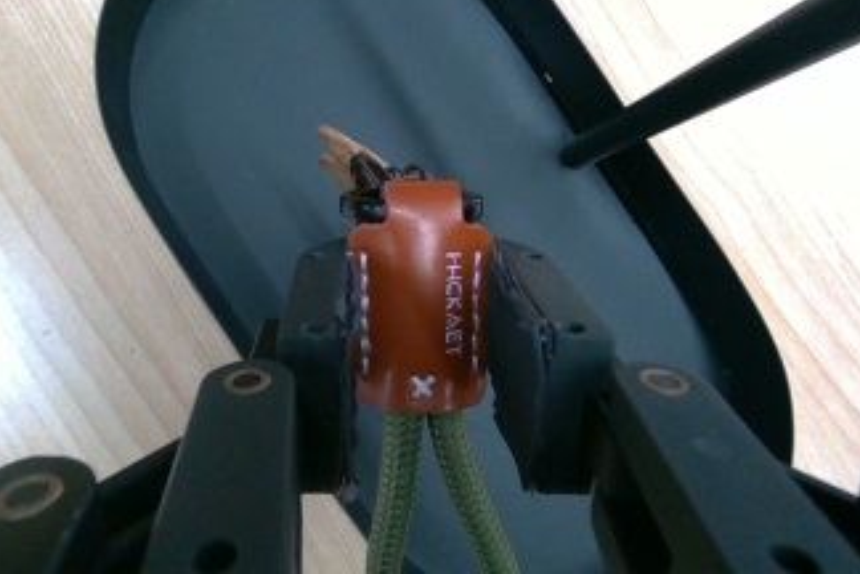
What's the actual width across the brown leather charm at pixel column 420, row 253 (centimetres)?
2 centimetres
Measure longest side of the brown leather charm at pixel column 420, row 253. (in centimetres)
3 centimetres
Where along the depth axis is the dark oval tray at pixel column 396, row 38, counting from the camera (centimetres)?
22 centimetres
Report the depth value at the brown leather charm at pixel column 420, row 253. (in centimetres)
8 centimetres
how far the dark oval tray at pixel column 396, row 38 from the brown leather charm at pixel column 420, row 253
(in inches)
7 inches
